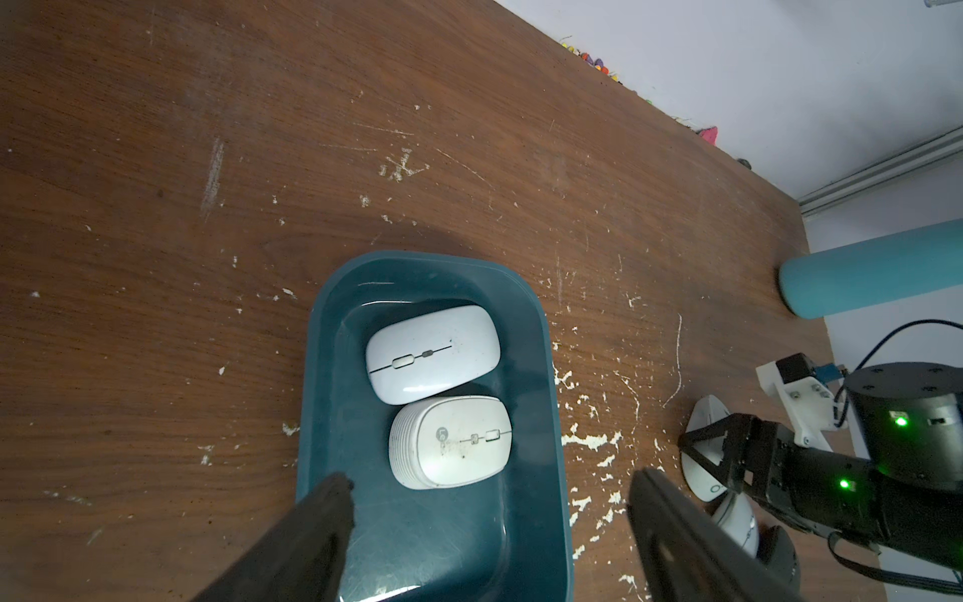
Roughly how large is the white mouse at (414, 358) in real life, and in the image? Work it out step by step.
Physical size ≈ 10.5 cm
Endpoints: (368, 373), (497, 333)
Size in the image = √((497 − 368)² + (373 − 333)²) = 135 px
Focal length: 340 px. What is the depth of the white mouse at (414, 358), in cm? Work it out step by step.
Depth = focal length × physical size ÷ size in the image = 340 × 10.5 ÷ 135 = 26.4 cm
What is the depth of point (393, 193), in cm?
30.0
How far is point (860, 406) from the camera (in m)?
0.23
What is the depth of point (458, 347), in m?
0.26
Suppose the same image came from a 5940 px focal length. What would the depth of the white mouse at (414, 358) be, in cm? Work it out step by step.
Depth = focal length × physical size ÷ size in the image = 5940 × 10.5 ÷ 135 = 462.0 cm
